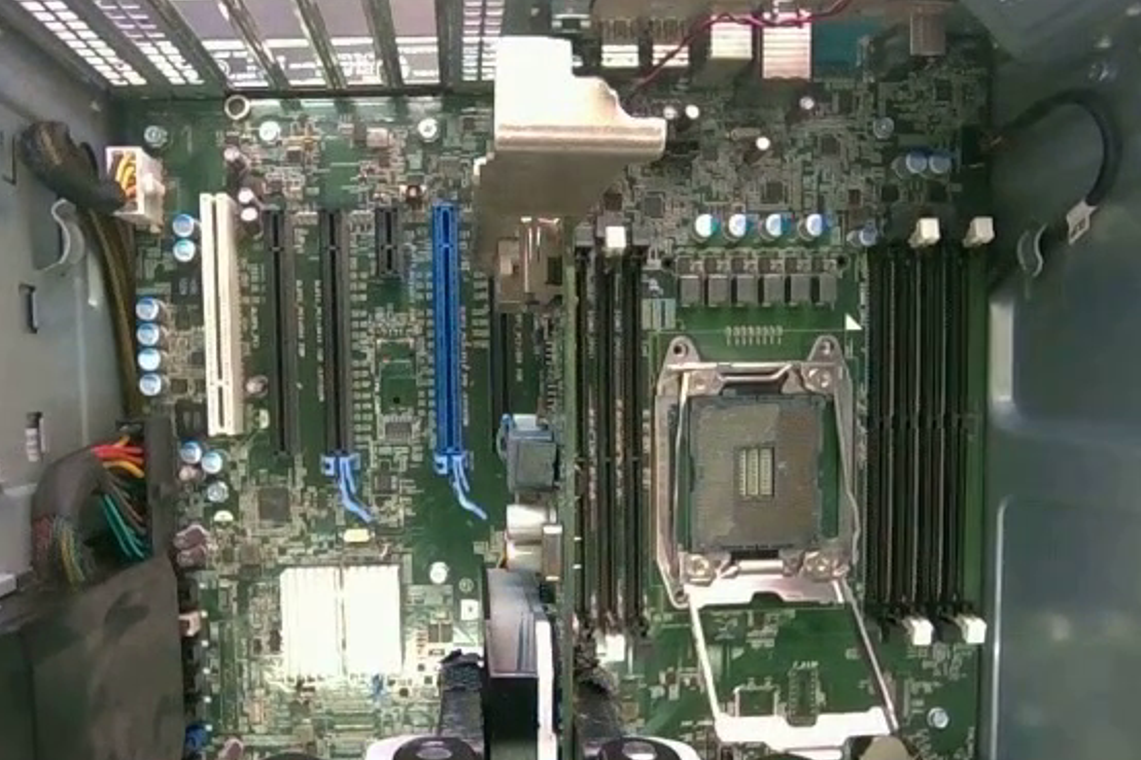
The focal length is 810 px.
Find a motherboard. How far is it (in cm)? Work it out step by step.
Position in the image: (347, 371)
Opposite edges: (176, 419), (979, 419)
Apparent size = 979 - 176 = 803 px
Real size ≈ 30.4 cm
Depth = focal length × real size / apparent size = 810 × 30.4 / 803 = 30.7 cm
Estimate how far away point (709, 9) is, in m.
0.27
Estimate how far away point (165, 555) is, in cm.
27.7
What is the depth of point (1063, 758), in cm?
27.6
